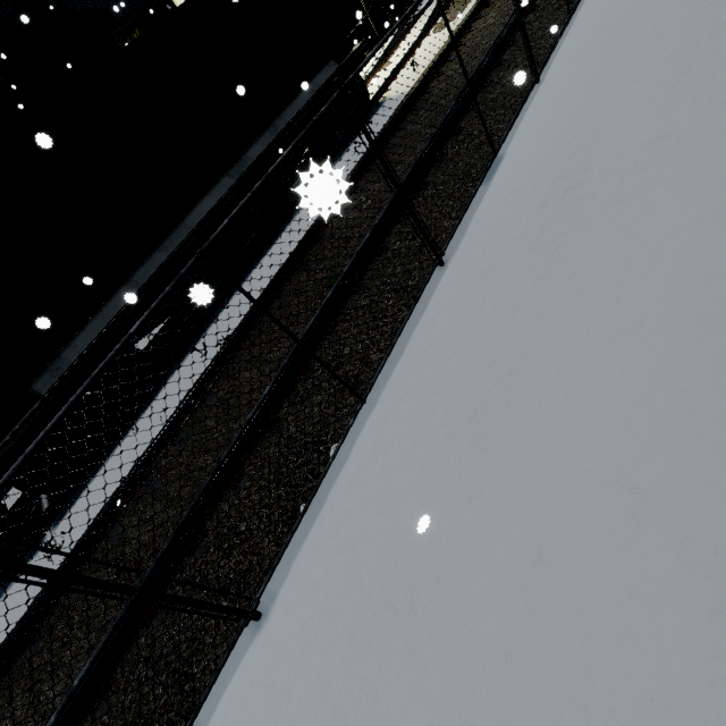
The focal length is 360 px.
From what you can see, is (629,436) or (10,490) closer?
(629,436)

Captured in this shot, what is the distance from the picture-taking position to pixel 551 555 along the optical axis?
245 cm

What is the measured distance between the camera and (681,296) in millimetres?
2955

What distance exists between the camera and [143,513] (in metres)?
4.90

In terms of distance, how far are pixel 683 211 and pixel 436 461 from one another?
10.7 feet

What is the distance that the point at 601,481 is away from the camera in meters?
2.52

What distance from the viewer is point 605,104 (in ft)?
15.1

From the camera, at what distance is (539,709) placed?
2.05 meters

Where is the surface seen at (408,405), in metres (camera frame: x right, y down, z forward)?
(0.46, 0.43, 3.65)

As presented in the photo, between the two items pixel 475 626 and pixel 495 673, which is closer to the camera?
pixel 495 673

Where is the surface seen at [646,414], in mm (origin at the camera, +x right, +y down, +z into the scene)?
(2033, 371, 2607)

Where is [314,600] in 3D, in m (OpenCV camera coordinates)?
(-0.40, 1.97, 3.01)

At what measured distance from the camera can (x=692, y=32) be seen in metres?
4.84

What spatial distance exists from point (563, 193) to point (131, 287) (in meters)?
7.09

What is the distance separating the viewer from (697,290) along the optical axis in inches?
115

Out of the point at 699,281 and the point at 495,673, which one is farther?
the point at 699,281

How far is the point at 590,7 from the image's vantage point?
6559 millimetres

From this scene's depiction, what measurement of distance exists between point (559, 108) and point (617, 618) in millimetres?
6013

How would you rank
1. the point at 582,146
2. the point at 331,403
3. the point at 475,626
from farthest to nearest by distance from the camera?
the point at 582,146, the point at 331,403, the point at 475,626

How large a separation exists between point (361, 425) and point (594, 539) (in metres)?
2.09

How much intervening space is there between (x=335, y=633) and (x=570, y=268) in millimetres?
4021

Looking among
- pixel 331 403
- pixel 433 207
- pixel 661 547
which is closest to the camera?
pixel 661 547

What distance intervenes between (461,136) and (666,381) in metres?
5.25
